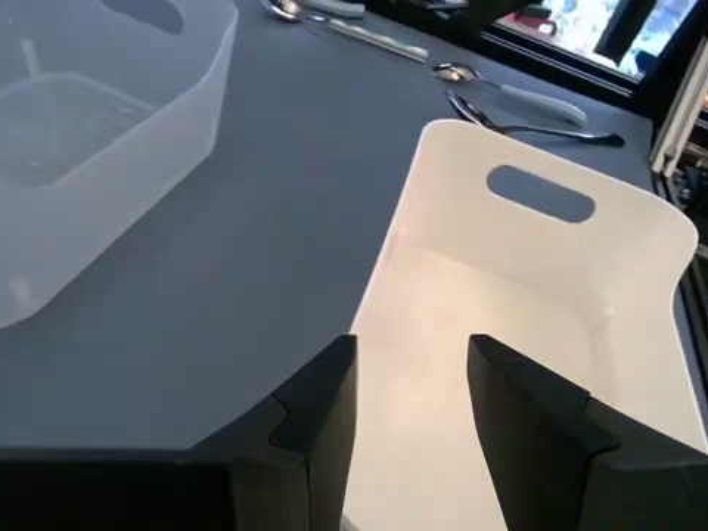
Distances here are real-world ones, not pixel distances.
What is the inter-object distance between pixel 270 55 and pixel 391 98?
0.106 metres

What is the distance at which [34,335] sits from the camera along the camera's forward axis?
0.629 feet

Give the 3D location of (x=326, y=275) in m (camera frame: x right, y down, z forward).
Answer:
(-0.014, 0.005, 0.250)

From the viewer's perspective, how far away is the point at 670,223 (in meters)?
0.218

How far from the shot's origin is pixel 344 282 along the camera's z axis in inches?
9.82

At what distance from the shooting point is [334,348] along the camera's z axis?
9.6 centimetres

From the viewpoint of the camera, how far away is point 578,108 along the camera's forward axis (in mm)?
472

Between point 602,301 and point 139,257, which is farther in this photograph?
point 602,301

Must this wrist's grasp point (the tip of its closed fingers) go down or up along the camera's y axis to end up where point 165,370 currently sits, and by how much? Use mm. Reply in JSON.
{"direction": "down", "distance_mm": 23}

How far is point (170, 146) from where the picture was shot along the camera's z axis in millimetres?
237

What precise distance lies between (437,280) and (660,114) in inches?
15.40

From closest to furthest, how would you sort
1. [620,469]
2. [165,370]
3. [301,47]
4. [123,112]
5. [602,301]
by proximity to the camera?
[620,469] → [165,370] → [602,301] → [123,112] → [301,47]

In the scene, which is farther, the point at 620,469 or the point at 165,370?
the point at 165,370

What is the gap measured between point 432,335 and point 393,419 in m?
0.052

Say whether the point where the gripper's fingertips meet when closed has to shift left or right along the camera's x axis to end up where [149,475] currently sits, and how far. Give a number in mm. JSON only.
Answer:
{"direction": "left", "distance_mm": 28}

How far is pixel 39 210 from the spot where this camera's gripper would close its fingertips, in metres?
0.142

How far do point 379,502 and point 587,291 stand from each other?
0.162m

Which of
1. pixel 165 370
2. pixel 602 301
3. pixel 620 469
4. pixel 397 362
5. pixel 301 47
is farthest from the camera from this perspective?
pixel 301 47

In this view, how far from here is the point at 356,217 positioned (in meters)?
0.285

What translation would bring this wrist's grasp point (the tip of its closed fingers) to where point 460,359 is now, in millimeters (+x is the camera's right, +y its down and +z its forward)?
(39, 25, 122)

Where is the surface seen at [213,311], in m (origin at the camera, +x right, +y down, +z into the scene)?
(-0.064, 0.021, 0.218)

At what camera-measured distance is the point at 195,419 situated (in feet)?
0.604

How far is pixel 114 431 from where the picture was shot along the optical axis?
0.175m

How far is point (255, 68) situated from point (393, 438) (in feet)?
0.993

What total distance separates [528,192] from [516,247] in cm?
11.2

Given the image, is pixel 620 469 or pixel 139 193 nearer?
pixel 620 469

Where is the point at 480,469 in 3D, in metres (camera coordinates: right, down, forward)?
(0.052, 0.084, 0.194)
